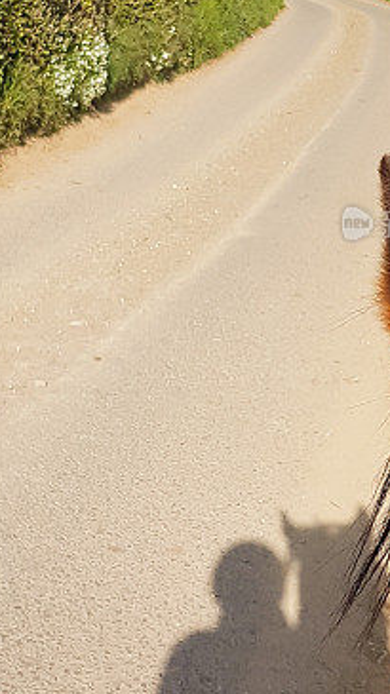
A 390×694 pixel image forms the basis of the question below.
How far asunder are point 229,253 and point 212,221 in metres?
1.02

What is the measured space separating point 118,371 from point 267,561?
2.23 m

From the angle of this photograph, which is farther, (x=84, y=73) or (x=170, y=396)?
(x=84, y=73)

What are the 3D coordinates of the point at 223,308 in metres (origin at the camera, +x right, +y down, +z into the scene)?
(0.24, -0.32, 7.85)

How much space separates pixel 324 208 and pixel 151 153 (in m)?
3.05

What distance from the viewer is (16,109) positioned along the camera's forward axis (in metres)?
11.0

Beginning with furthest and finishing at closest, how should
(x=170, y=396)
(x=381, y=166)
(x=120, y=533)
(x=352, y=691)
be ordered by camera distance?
(x=170, y=396) → (x=120, y=533) → (x=352, y=691) → (x=381, y=166)

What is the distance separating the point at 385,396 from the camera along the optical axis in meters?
6.56

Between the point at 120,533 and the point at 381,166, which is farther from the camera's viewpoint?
the point at 120,533

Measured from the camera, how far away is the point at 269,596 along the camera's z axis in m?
4.69

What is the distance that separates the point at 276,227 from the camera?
9.87m

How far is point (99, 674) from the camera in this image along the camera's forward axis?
420 cm

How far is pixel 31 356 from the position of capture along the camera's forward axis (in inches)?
271

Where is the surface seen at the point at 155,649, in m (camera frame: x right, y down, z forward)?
(-0.18, 1.30, 4.34)

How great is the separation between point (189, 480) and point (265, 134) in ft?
30.0

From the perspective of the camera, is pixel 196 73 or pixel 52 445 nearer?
pixel 52 445

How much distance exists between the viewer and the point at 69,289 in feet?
26.3

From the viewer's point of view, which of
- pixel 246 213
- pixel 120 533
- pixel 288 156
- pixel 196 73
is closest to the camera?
pixel 120 533

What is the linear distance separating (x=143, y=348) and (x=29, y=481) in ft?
6.17

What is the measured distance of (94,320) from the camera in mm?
7496

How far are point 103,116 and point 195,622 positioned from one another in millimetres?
10358

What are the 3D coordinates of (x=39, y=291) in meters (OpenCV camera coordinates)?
(-1.31, -0.47, 7.94)

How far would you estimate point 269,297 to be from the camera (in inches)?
319
